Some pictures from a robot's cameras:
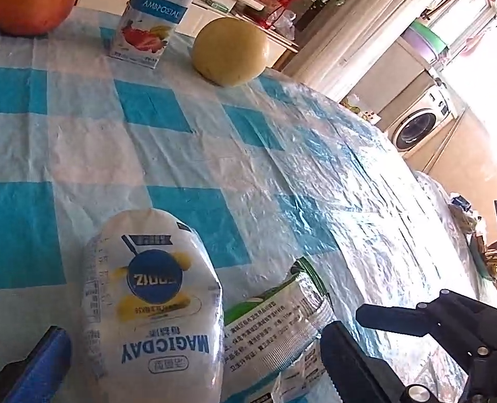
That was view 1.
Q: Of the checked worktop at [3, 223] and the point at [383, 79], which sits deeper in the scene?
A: the point at [383, 79]
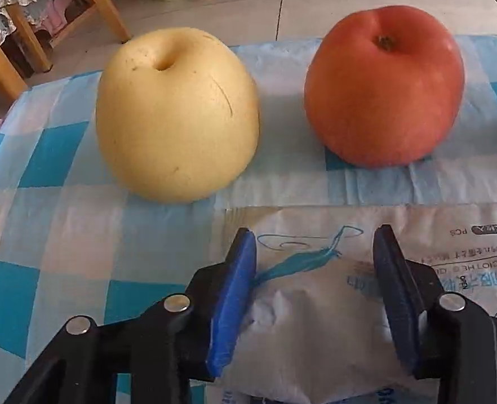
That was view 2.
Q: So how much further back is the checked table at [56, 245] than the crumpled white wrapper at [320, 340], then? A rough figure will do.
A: Looks like 9 centimetres.
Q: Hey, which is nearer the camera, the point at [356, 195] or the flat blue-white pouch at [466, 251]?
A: The flat blue-white pouch at [466, 251], I think.
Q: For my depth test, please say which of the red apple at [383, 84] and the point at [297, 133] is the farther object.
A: The point at [297, 133] is more distant.
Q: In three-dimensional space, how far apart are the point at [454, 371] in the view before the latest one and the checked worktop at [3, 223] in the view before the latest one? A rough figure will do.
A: I get 48 centimetres.
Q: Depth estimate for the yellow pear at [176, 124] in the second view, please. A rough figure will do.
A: Roughly 13 centimetres from the viewpoint.
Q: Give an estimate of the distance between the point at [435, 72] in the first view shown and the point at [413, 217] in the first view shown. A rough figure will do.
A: 206 centimetres or so.
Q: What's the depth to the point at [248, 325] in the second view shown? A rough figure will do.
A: 10 centimetres, roughly.
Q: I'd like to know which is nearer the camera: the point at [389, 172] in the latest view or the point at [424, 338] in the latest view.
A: That's the point at [424, 338] in the latest view.
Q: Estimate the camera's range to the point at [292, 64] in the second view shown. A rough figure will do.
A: 21 centimetres.
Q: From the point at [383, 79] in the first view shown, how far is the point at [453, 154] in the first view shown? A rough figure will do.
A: About 125 centimetres, straight-line.
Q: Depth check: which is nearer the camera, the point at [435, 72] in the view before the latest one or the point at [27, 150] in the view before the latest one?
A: Going with the point at [27, 150] in the view before the latest one.
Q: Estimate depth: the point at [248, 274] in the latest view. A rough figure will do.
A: The point at [248, 274] in the latest view sits about 11 centimetres away.
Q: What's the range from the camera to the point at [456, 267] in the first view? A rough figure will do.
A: Estimated at 59 centimetres.
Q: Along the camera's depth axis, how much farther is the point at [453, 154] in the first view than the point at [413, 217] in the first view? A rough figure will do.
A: Estimated 219 centimetres.
